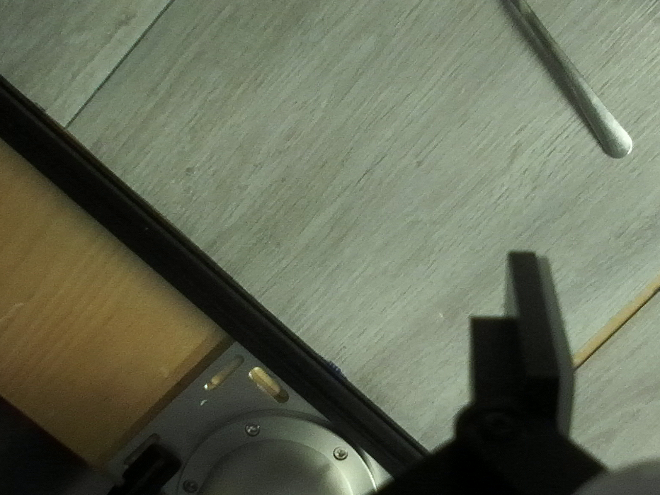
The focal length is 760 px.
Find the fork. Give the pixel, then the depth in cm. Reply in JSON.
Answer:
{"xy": [556, 59], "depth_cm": 41.1}

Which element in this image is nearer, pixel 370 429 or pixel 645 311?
pixel 645 311

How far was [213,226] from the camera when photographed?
46.5 cm

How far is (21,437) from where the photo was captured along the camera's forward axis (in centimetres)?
81.4

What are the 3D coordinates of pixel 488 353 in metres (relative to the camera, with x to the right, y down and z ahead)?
(0.026, 0.017, 0.124)

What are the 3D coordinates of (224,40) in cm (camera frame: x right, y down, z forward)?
(-5.6, -11.4, 44.2)

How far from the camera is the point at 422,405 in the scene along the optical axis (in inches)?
18.43

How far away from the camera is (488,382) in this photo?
116 mm

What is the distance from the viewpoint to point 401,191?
0.443 meters

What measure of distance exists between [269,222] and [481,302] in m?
0.133

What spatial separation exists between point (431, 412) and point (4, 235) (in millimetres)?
274

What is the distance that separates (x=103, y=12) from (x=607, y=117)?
28.3 cm

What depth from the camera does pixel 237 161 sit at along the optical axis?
0.454 metres

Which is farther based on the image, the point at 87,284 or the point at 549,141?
the point at 87,284

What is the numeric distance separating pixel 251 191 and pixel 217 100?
0.176 ft

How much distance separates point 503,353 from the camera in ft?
0.402

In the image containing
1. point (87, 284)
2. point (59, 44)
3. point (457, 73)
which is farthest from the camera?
point (87, 284)

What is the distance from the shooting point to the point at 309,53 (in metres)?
0.436
